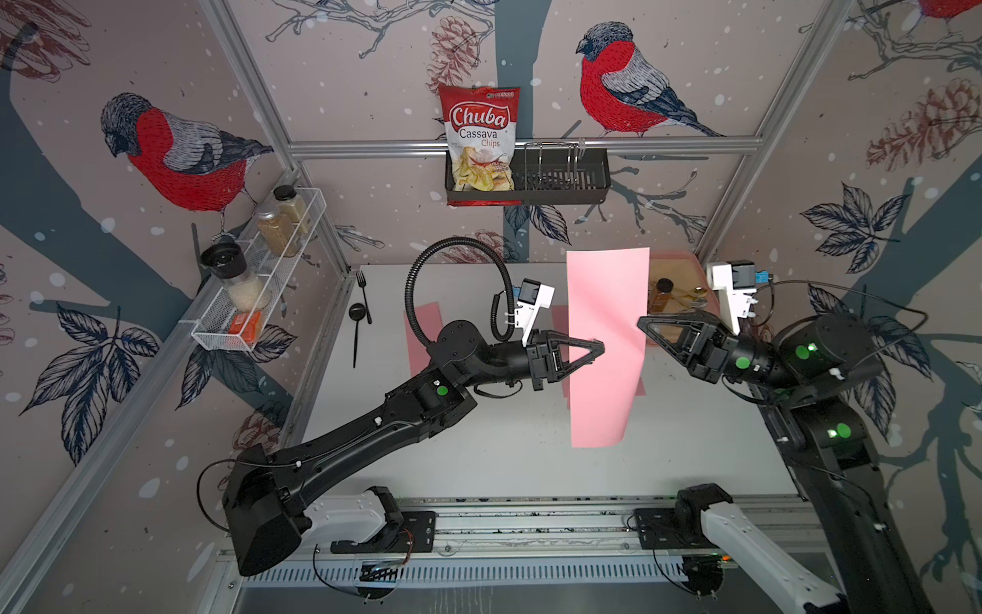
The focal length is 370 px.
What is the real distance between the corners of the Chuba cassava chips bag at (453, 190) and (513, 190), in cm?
14.4
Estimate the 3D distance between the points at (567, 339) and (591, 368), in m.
0.06
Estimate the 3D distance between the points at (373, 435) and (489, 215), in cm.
82.0
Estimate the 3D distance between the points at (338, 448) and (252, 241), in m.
0.56
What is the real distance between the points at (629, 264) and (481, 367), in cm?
23.6
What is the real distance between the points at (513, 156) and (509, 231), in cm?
34.0
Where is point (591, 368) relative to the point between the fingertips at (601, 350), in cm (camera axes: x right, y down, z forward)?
-1.3, 2.6, 0.4
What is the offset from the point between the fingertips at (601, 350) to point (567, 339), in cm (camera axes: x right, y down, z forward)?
-4.9, -1.6, -0.7
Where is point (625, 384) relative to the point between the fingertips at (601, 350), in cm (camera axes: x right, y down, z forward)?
3.7, 5.1, 0.9
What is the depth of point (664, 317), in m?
0.49
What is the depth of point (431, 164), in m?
1.02
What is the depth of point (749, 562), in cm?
54.6
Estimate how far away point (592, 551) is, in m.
0.73
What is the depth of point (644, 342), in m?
0.51
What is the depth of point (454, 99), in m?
0.85
